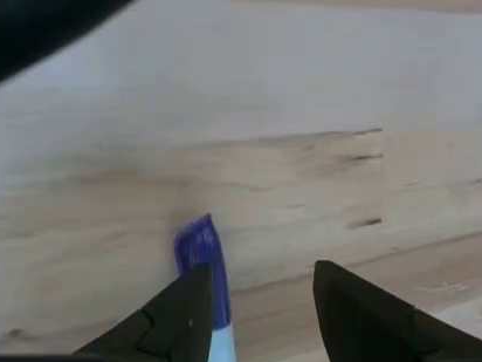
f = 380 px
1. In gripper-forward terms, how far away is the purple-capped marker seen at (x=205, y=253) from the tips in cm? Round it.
Roughly 2 cm.
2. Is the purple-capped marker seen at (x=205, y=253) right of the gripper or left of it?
Confirmed: left.
